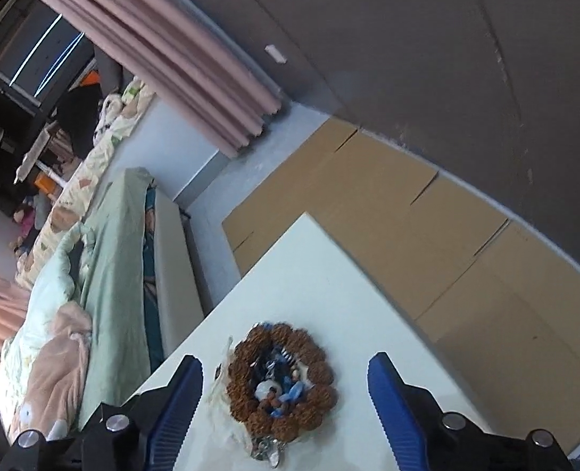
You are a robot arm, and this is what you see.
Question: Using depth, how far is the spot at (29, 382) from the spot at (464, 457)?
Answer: Roughly 85.8 cm.

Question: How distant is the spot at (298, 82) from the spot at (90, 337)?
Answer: ~121.7 cm

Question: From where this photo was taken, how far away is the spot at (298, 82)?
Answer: 129.9 cm or so.

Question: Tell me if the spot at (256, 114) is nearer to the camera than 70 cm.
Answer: No.

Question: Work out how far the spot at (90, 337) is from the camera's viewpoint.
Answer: Approximately 62.6 cm.

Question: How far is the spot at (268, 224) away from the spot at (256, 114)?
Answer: It's about 70.6 cm.

